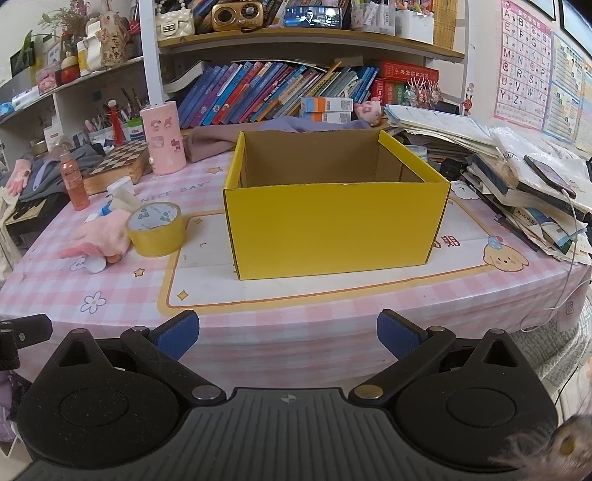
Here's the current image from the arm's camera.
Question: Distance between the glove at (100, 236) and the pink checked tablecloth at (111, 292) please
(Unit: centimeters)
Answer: 9.2 cm

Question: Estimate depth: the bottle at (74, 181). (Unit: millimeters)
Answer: 442 mm

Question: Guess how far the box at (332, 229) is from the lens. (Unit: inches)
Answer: 11.0 in

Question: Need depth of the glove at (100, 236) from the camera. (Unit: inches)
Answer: 13.3 in

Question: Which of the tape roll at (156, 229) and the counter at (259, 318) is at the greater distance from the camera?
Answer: the tape roll

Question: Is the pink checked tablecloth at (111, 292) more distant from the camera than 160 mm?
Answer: yes

